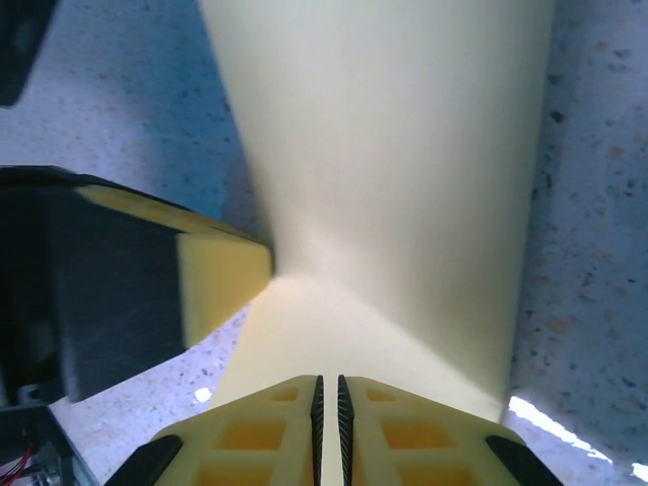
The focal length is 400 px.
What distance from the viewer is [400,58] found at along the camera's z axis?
0.334 feet

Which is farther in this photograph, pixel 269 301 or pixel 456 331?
pixel 269 301

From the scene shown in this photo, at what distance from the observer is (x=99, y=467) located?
0.32m

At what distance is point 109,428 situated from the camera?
0.946 ft

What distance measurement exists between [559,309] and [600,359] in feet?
0.04

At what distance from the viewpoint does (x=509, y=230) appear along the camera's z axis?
92mm

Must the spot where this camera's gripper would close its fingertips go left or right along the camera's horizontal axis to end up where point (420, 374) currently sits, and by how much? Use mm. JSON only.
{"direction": "right", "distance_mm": 26}

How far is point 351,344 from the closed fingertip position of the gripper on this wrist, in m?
0.04

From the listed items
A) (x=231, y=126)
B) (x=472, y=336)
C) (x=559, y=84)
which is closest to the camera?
(x=559, y=84)

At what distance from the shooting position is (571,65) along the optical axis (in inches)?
3.11

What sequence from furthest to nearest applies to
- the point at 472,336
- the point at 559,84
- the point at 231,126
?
1. the point at 231,126
2. the point at 472,336
3. the point at 559,84

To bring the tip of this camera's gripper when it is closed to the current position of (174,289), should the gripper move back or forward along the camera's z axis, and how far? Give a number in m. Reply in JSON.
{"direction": "forward", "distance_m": 0.019}

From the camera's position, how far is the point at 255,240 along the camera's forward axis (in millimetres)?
145

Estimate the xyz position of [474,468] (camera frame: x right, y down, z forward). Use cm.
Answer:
(2.1, 3.1, 5.5)

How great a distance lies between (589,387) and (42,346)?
5.44 inches

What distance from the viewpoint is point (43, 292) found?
0.10 meters

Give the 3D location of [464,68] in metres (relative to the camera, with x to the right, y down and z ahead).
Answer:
(0.032, -0.042, 0.092)

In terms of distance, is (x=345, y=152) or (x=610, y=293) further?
(x=345, y=152)

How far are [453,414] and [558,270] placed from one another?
1.63 inches

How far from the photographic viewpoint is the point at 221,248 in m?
0.12

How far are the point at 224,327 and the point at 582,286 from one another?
13.6 cm

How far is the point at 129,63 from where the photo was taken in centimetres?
18.9

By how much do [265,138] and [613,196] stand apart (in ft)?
0.33

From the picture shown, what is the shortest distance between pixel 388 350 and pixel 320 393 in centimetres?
4.2

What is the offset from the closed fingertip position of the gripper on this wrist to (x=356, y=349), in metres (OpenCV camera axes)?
(0.009, -0.002, 0.034)

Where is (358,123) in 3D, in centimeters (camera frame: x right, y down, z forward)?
(1.0, -3.5, 11.3)
